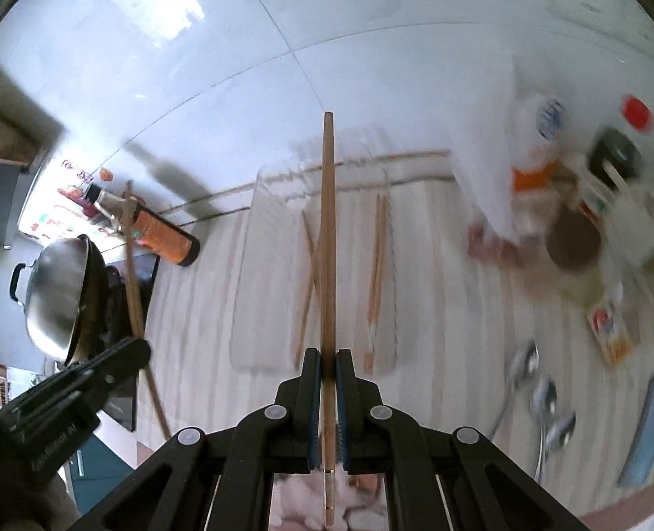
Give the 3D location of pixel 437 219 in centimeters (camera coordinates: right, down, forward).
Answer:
(14.4, -6.1, 34.5)

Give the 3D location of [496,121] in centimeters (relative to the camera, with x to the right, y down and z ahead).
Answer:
(15.4, -13.6, 19.7)

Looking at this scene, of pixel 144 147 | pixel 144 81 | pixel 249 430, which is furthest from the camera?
pixel 144 147

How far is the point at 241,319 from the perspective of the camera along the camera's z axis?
39.9 centimetres

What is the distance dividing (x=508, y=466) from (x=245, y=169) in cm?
44.3

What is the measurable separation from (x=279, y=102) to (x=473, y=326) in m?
0.341

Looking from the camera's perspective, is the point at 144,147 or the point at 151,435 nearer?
the point at 144,147

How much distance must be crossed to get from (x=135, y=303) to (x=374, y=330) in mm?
259

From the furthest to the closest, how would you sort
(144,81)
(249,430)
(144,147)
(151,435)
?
(151,435) > (144,147) > (144,81) > (249,430)

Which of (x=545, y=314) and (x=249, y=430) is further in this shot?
(x=545, y=314)

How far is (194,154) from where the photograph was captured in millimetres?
364

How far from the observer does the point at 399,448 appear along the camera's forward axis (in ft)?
0.190

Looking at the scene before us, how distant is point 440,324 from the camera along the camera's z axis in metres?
0.299

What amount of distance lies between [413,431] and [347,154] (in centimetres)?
35.2

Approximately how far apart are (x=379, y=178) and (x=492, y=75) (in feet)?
0.714

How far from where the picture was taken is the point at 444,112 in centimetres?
26.8

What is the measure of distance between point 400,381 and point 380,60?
1.131 feet

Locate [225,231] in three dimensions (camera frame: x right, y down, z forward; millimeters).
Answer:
(-181, -63, 478)

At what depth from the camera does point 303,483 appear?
10.93 inches

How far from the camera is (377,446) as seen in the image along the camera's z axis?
6.4 cm

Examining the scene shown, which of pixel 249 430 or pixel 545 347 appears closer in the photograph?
pixel 249 430

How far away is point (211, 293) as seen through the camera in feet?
1.441

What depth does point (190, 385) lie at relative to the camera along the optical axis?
39.1 centimetres
